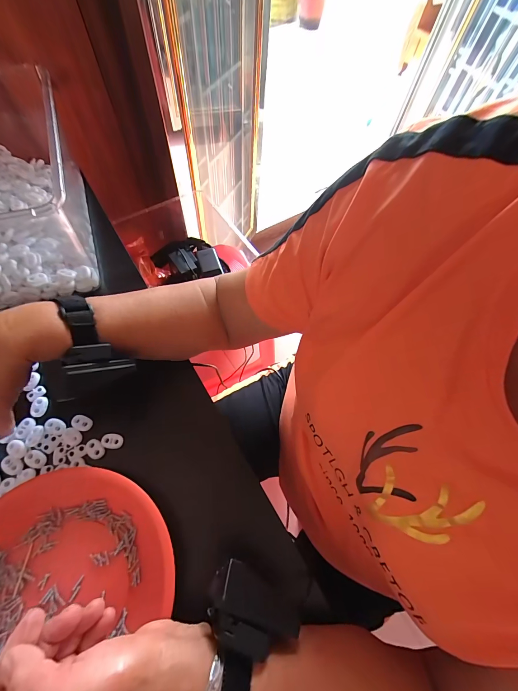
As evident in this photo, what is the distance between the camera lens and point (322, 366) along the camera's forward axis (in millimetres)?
248

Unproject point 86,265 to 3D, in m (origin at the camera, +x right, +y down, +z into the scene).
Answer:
(-0.239, -0.111, 0.396)

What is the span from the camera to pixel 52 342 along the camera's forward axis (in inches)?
10.01

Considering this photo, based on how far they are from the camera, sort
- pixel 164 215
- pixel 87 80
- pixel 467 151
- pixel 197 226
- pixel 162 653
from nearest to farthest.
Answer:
pixel 467 151 → pixel 162 653 → pixel 87 80 → pixel 164 215 → pixel 197 226

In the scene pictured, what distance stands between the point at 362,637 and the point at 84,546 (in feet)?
0.847

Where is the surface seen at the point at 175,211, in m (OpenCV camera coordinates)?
(-0.220, -0.351, 0.754)

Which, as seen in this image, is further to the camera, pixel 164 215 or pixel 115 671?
pixel 164 215

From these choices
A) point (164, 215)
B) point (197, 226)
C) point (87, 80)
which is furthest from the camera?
point (197, 226)

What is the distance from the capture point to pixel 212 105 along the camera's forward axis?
1646 mm

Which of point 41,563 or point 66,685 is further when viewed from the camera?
point 41,563

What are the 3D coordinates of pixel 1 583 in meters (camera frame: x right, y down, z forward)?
(-0.229, 0.211, 0.254)

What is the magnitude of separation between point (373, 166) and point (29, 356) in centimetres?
30.5

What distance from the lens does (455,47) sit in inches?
44.41

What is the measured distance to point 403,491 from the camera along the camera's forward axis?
0.202 metres

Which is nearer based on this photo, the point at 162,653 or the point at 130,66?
the point at 162,653

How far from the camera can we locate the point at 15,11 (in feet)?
1.365

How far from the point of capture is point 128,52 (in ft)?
1.693

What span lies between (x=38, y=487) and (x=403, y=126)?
1939mm

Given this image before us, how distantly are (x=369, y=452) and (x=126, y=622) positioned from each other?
0.836 ft

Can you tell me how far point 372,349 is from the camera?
207 mm

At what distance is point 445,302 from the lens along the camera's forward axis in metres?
0.169

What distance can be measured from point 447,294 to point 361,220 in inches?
2.74

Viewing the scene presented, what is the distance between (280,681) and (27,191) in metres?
0.591
